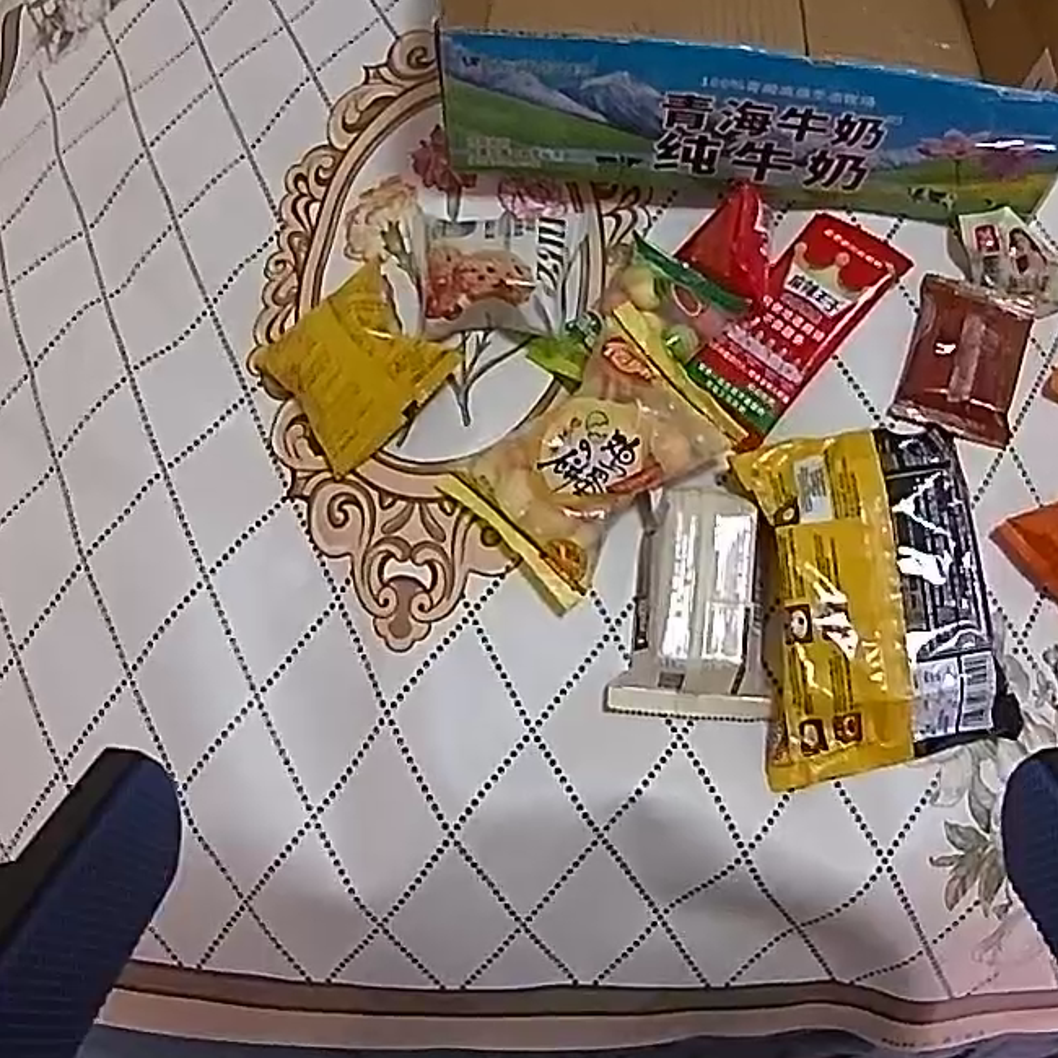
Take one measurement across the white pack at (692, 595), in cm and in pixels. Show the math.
True size ~ 10.6 cm
Opposite edges: (686, 716), (699, 481)
Size in the image = sqrt((699 - 686)**2 + (716 - 481)**2) = 235 px
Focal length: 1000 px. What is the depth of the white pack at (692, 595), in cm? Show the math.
Distance from the camera = focal length * true size / size in the image = 1000 * 10.6 / 235 = 45.1 cm
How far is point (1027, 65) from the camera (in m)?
0.480
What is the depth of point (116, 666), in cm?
42.4
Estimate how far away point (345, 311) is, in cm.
47.2
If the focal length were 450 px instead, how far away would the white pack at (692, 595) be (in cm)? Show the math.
Distance from the camera = focal length * true size / size in the image = 450 * 10.6 / 235 = 20.3 cm
